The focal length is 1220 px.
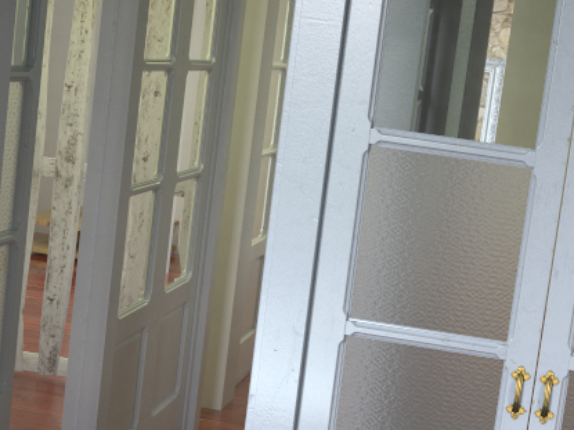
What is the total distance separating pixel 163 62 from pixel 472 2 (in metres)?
2.04

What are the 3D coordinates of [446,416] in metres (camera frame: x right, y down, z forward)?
(0.36, 0.45, 2.72)

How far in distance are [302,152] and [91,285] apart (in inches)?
64.2

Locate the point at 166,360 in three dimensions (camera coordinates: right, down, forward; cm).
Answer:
(-48, 59, 506)

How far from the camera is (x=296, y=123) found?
106 inches

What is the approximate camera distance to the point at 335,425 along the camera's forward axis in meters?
2.78

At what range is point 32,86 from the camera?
10.9 feet

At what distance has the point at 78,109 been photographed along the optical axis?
19.2 feet

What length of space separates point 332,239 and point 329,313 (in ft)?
0.54

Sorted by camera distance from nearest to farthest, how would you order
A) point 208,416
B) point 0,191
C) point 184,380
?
1. point 0,191
2. point 184,380
3. point 208,416

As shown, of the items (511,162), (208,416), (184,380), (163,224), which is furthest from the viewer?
(208,416)

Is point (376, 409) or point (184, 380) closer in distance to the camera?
point (376, 409)

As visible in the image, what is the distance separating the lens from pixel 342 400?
9.10 feet

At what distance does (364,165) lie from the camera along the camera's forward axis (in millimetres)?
2689

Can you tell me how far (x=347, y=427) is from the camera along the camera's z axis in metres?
2.78

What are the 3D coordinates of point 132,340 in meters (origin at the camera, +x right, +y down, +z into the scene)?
(-0.56, 0.46, 4.60)

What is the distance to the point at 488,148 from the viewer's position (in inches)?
103

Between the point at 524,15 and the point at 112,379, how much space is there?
94.5 inches

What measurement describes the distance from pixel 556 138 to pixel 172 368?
2.89 meters

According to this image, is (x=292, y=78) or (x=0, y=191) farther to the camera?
(x=0, y=191)

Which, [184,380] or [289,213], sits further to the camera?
[184,380]

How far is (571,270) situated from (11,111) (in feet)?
4.98

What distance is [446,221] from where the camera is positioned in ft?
8.76
